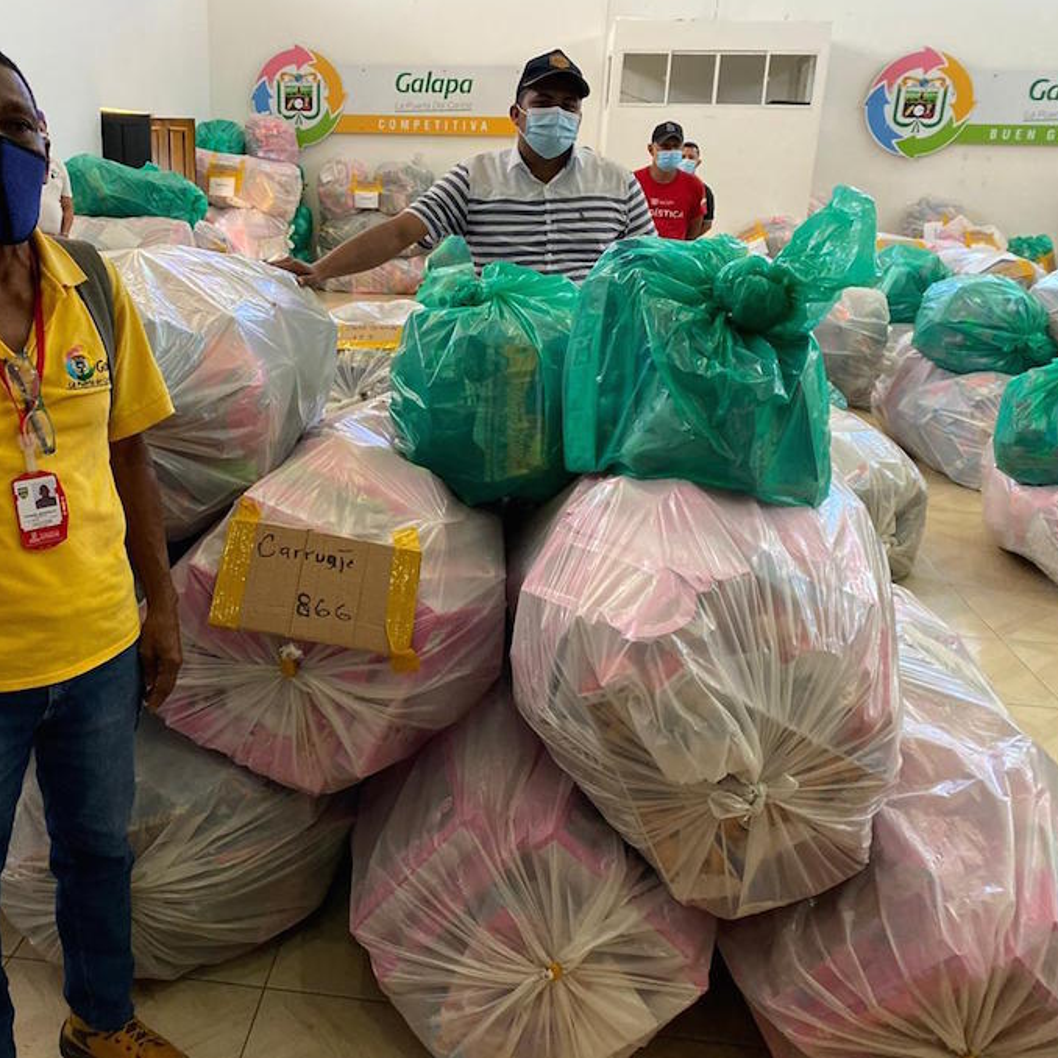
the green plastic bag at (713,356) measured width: 0.55 m.
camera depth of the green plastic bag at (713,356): 2.21 m.
